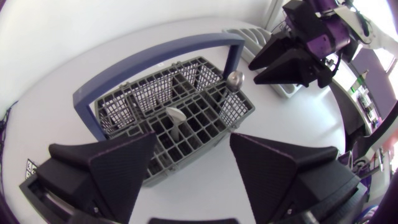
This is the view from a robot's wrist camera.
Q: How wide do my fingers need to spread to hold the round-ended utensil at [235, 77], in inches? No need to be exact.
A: 1
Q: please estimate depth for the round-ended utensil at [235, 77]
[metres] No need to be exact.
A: 0.21
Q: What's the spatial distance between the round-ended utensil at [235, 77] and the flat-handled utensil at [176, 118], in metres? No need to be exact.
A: 0.11
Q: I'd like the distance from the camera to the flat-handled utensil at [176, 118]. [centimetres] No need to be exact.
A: 18
